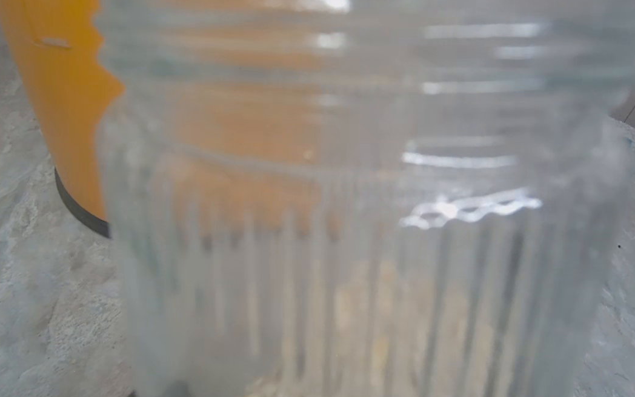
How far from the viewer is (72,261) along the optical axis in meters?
0.307

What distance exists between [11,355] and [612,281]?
43.7 centimetres

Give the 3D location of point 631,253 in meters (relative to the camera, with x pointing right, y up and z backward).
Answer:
(0.288, -0.046, -0.360)

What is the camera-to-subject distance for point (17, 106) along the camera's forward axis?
0.413 meters

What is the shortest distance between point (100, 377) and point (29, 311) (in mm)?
69

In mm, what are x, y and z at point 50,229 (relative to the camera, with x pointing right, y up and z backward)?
(-199, -19, -324)

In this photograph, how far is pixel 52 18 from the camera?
208 millimetres

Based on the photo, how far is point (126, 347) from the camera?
0.892 feet

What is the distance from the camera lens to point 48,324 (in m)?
0.278

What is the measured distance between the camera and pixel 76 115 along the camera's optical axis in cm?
25.3

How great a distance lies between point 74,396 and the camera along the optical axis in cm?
25.3

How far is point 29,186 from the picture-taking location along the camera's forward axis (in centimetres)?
34.9

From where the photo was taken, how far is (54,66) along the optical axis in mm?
232

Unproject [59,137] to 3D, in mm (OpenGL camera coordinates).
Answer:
(-169, 40, -278)
